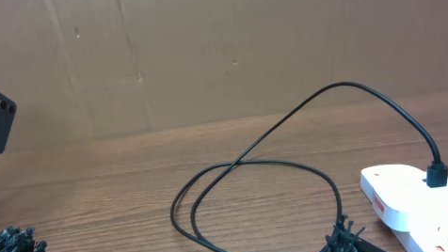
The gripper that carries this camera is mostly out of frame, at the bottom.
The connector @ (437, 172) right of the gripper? yep
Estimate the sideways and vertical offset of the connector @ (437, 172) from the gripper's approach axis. right by 0.222 m, down by 0.071 m
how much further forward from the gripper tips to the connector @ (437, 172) 0.157 m
